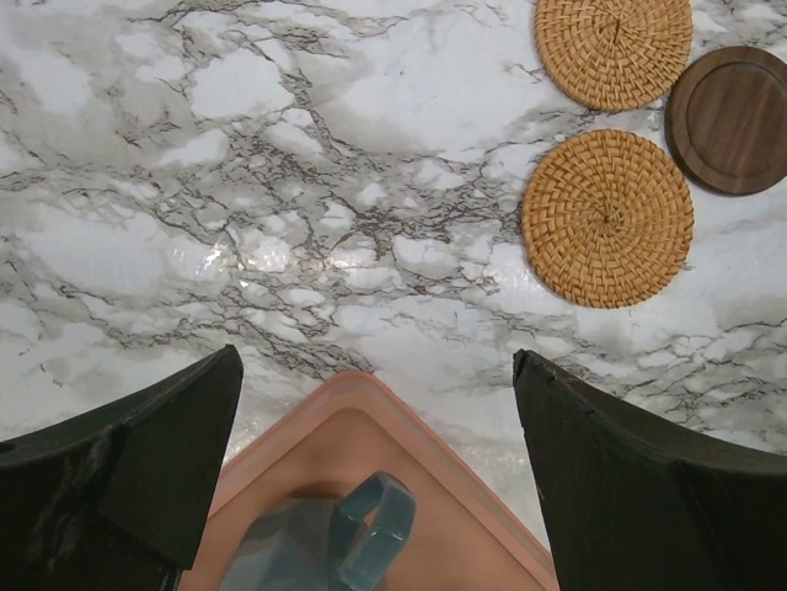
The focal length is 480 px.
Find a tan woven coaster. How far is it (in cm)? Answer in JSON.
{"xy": [608, 212], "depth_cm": 28.9}
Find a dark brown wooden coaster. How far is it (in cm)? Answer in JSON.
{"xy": [728, 101], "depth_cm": 29.1}
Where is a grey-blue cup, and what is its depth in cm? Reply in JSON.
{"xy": [312, 544], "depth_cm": 19.9}
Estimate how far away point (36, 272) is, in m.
0.28
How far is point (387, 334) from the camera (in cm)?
28.8
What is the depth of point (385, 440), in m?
0.27
